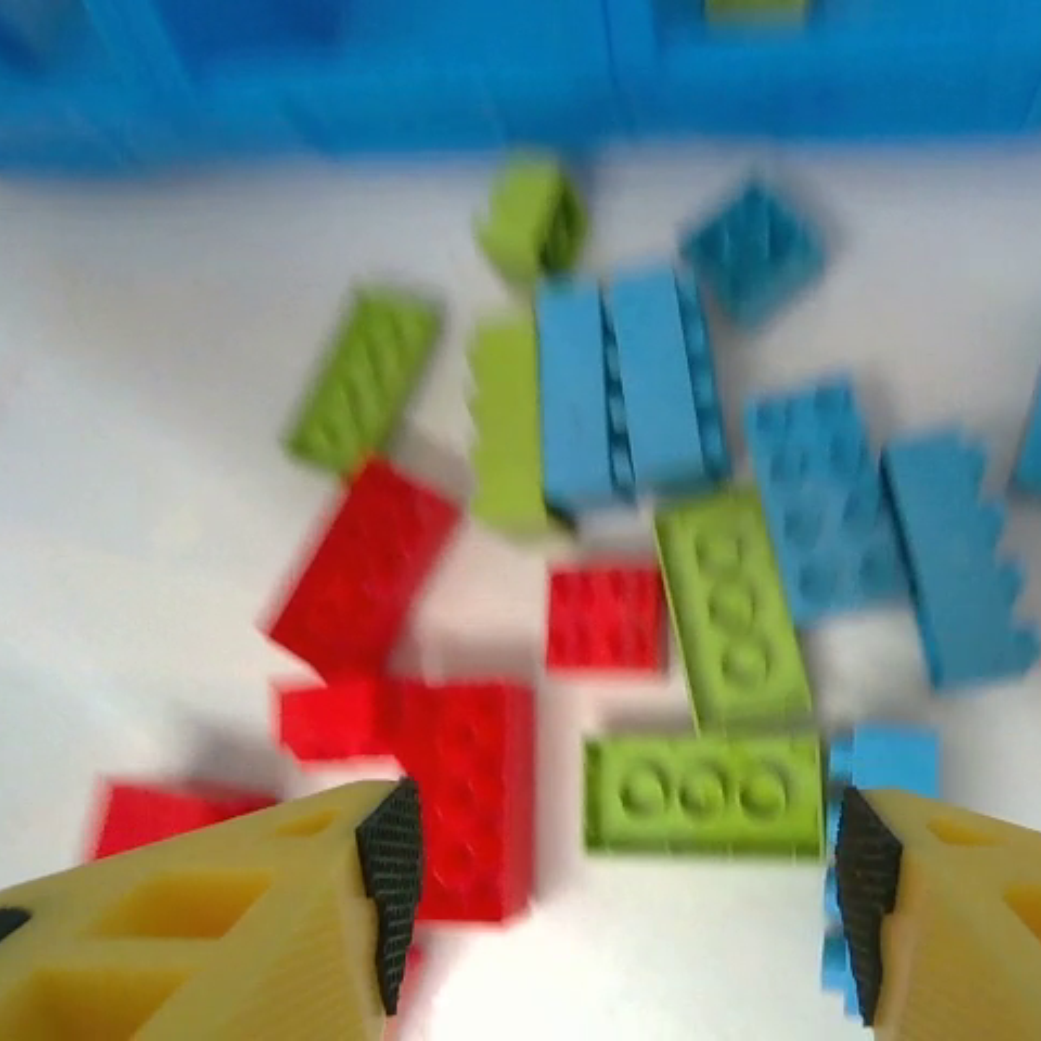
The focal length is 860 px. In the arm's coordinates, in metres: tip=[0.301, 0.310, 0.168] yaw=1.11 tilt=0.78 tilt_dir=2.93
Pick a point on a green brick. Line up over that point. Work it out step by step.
Green brick: pixel (731, 797)
Where the gripper would land: (750, 793)
Gap right in the picture ≈ -0.005 m
Gap up in the picture ≈ -0.001 m
Picture right, in the arm's axes = (cos(yaw), sin(yaw)) = (cos(1.11), sin(1.11)) = (0.445, 0.896)
Picture up, in the arm's axes = (-sin(yaw), cos(yaw)) = (-0.896, 0.445)
Move = gap right × picture right + gap up × picture up = -0.005 × (0.445, 0.896) + (-0.001) × (-0.896, 0.445) = (-0.001, -0.005) m
Target = tip + move = (0.301, 0.310) + (-0.001, -0.005) = (0.300, 0.305) m
Distance to move = √((-0.001)² + (-0.005)²) = 0.005 m
Lined up already (within 0.02 m)? 0.005 < 0.02, so yes
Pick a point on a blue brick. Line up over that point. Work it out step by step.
Blue brick: pixel (827, 508)
Where the gripper would land: (750, 793)
Gap right in the picture ≈ 0.024 m
Gap up in the picture ≈ 0.073 m
Picture right, in the arm's axes = (cos(yaw), sin(yaw)) = (cos(1.11), sin(1.11)) = (0.445, 0.896)
Picture up, in the arm's axes = (-sin(yaw), cos(yaw)) = (-0.896, 0.445)
Move = gap right × picture right + gap up × picture up = 0.024 × (0.445, 0.896) + 0.073 × (-0.896, 0.445) = (-0.055, 0.054) m
Target = tip + move = (0.301, 0.310) + (-0.055, 0.054) = (0.246, 0.364) m
Distance to move = √((-0.055)² + 0.054²) = 0.077 m
Lined up already (within 0.02 m)? 0.077 ≥ 0.02, so no
